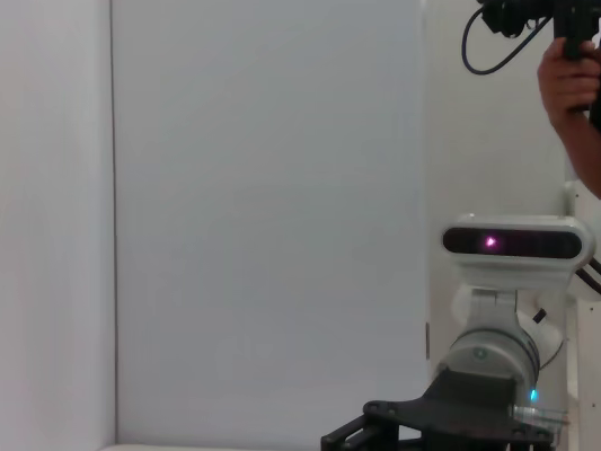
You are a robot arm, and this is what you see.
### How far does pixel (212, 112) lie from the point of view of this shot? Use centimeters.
81.9

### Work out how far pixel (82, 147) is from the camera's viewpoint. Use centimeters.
77.7

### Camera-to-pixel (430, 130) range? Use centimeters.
159.2

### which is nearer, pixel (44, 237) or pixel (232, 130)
pixel (44, 237)

